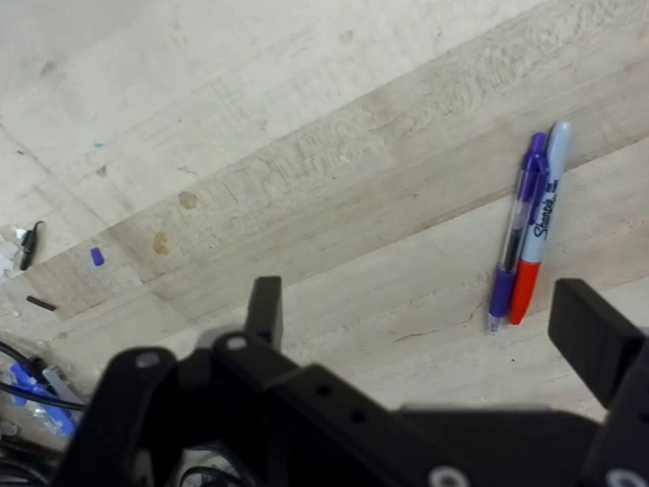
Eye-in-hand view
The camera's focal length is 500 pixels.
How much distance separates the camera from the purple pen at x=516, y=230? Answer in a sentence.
By my estimate, the purple pen at x=516, y=230 is 0.306 m from the camera.
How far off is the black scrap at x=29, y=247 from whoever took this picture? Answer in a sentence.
Looking through the camera, the black scrap at x=29, y=247 is about 0.344 m away.
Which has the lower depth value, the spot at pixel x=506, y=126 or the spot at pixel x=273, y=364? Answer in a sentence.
From the camera's viewpoint, the closer of the spot at pixel x=506, y=126 and the spot at pixel x=273, y=364 is the spot at pixel x=273, y=364.
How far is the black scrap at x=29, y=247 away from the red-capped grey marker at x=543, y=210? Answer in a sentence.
Between the black scrap at x=29, y=247 and the red-capped grey marker at x=543, y=210, the distance is 0.335 m.
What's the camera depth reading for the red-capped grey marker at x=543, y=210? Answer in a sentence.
The red-capped grey marker at x=543, y=210 appears at a camera distance of 0.293 m.
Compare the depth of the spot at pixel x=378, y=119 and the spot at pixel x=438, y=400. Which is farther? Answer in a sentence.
When the spot at pixel x=378, y=119 and the spot at pixel x=438, y=400 are compared by camera distance, the farther is the spot at pixel x=438, y=400.
